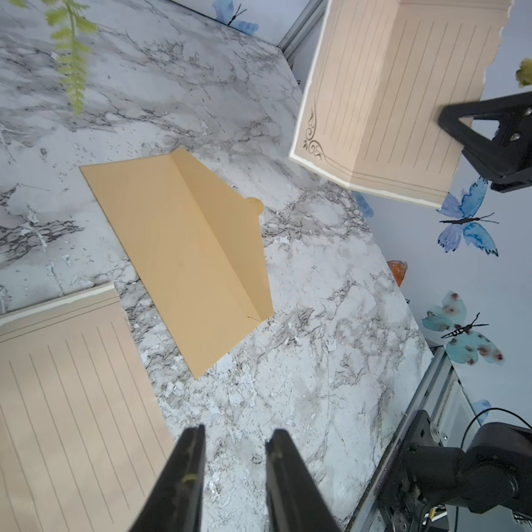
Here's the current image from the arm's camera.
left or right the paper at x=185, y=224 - left
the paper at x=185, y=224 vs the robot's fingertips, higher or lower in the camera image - higher
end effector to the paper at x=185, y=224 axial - 26.5 cm
